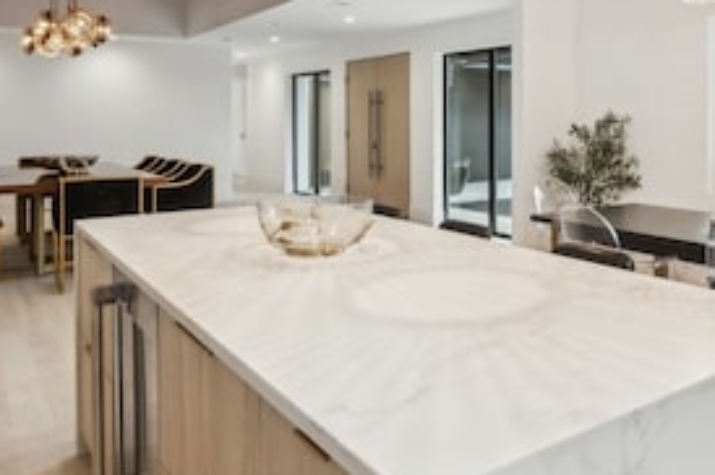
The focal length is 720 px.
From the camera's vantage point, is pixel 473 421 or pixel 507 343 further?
pixel 507 343

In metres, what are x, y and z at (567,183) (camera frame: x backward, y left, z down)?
(-5.61, -1.72, -0.44)

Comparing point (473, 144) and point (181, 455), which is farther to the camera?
point (473, 144)

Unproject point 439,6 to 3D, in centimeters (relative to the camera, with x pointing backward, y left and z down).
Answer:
(-679, -82, -227)

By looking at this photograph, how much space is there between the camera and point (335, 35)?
950 cm

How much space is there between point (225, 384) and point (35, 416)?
8.20 feet

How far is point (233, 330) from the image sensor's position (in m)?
1.47

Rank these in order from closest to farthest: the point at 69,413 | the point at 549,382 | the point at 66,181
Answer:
the point at 549,382 < the point at 69,413 < the point at 66,181

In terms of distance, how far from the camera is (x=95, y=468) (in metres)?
2.65

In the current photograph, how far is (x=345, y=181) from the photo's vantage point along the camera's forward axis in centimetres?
1021

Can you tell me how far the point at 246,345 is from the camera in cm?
136

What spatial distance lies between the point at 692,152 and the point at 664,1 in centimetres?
121

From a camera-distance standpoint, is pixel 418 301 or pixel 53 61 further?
pixel 53 61

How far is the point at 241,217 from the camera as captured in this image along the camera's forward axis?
2.96 metres

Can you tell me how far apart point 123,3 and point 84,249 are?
7.75 meters

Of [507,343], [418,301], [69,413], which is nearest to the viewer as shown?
[507,343]

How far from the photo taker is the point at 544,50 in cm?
574

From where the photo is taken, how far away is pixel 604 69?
5.66 metres

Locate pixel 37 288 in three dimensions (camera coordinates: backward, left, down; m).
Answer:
(-6.12, 2.29, 0.32)

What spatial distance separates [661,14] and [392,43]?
4.33 metres

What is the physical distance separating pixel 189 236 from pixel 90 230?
0.40 metres

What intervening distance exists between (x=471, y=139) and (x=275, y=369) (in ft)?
23.5

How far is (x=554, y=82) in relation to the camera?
5.83 metres
